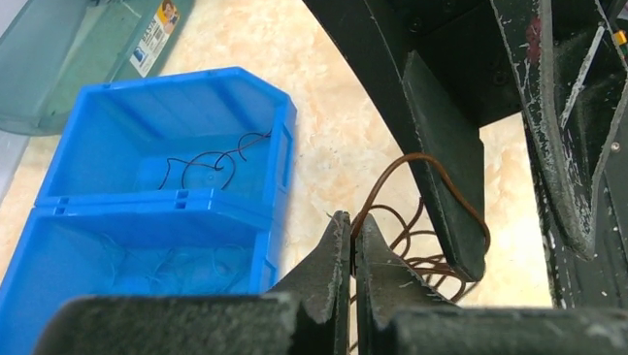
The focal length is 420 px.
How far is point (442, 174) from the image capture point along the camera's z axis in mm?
132

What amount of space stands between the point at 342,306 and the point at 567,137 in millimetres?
85

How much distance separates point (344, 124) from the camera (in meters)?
0.515

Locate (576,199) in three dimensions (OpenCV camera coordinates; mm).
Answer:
(69, 6, 103)

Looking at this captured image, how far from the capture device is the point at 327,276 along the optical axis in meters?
0.089

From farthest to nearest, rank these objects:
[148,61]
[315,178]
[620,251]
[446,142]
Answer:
[148,61]
[315,178]
[620,251]
[446,142]

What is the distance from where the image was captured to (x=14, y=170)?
658mm

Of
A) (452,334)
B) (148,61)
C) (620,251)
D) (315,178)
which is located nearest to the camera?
(452,334)

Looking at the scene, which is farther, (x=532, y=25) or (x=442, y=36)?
(x=442, y=36)

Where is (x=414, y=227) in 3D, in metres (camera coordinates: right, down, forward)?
(0.106, 0.052, 0.433)

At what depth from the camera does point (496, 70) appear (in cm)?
15.6

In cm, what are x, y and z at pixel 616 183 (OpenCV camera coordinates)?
(29.9, 0.6, 38.4)

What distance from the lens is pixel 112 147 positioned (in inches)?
21.07

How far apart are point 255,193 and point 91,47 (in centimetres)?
44.7

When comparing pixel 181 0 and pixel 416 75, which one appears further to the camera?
pixel 181 0

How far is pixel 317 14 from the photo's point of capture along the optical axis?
147 millimetres

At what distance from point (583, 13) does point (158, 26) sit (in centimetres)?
60.7

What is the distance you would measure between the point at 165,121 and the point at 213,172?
88mm

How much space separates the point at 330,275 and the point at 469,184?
0.079 m

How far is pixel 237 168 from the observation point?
20.94 inches

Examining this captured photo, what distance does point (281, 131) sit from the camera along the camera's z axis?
1.562 ft

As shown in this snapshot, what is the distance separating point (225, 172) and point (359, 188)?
6.82 inches

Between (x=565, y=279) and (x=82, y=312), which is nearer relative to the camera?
(x=82, y=312)
